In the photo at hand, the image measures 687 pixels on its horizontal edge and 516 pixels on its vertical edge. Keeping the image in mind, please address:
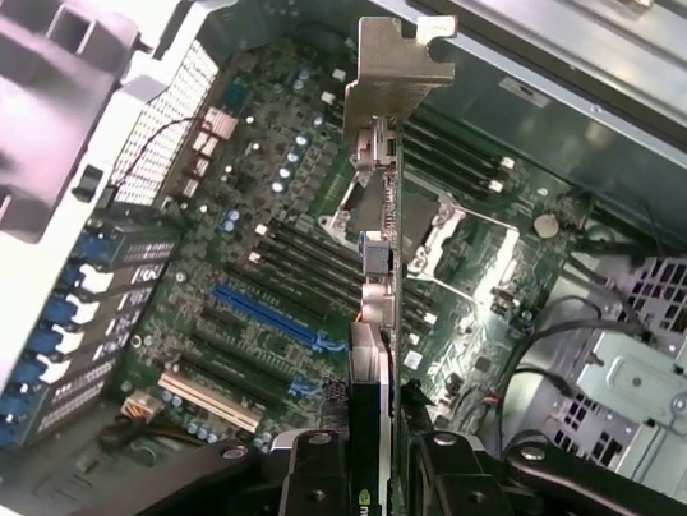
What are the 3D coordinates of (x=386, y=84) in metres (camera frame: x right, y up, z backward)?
(0.011, 0.043, -0.123)

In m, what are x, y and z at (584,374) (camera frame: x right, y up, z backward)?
(0.159, -0.077, -0.329)

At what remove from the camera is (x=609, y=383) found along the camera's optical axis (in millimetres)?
329

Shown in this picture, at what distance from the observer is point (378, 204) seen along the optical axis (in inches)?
15.78

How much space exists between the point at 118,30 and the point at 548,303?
0.42 metres

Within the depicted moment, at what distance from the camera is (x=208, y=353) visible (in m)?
0.41

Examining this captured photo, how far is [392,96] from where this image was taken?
0.13m

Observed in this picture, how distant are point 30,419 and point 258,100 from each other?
27.2 centimetres

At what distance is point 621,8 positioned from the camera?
1.373ft

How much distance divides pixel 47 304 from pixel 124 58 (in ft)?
0.77

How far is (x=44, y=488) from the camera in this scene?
29.3cm

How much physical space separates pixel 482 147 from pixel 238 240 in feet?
0.69

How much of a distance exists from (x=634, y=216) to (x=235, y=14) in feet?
1.10

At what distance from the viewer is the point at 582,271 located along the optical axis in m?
0.42

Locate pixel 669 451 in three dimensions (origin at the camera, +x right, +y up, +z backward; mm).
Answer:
(217, -129, -331)

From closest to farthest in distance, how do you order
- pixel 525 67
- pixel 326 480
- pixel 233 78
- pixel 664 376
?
pixel 326 480, pixel 525 67, pixel 664 376, pixel 233 78

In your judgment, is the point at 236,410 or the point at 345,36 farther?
the point at 236,410

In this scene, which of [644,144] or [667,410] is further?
[667,410]

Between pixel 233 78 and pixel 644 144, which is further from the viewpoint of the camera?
pixel 233 78

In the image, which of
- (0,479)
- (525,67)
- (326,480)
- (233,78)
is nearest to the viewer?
(326,480)

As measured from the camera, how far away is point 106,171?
256 mm

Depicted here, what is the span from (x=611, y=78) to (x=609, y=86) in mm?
200

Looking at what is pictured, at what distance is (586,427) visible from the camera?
38.4 centimetres
